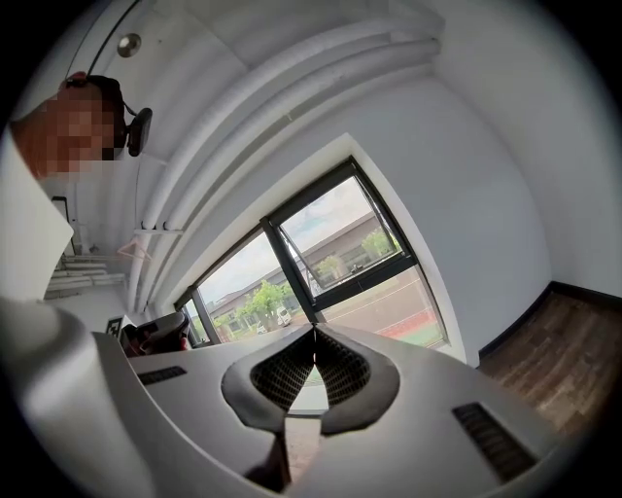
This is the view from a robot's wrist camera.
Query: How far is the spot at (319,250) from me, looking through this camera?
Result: 132 centimetres
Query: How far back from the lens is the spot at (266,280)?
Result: 140 centimetres
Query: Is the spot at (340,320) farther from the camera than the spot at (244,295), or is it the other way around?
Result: The spot at (244,295)
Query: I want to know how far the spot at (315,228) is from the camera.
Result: 128 centimetres
